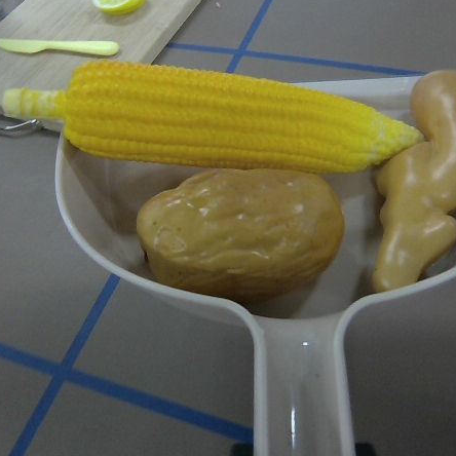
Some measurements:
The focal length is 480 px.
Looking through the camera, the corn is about 21.1 cm away.
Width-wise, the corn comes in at 4.3 cm.
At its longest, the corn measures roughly 20.0 cm.
